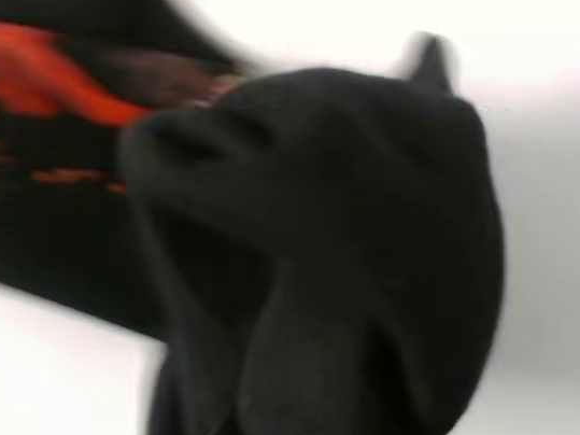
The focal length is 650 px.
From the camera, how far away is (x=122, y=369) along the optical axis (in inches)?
12.82

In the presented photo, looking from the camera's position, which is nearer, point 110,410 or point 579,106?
point 579,106

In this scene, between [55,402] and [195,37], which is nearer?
[195,37]

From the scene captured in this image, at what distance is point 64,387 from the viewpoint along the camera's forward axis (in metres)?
0.338

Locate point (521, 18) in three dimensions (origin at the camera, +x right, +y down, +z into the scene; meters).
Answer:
(0.085, -0.073, 0.243)

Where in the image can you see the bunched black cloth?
(329, 275)

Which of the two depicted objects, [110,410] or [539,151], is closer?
[539,151]

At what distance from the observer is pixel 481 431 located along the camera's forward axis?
10.94 inches

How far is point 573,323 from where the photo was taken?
25.9 cm

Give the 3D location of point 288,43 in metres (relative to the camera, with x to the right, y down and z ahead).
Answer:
(0.000, -0.071, 0.268)

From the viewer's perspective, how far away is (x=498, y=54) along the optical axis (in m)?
0.248

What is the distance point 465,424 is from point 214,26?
0.200 metres

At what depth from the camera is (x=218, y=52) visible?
0.276m

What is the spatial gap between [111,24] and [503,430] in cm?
23.9

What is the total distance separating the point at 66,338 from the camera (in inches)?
13.04

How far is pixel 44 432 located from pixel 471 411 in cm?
22.3

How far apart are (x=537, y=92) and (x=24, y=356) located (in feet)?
0.911

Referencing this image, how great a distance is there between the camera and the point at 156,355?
0.318 m
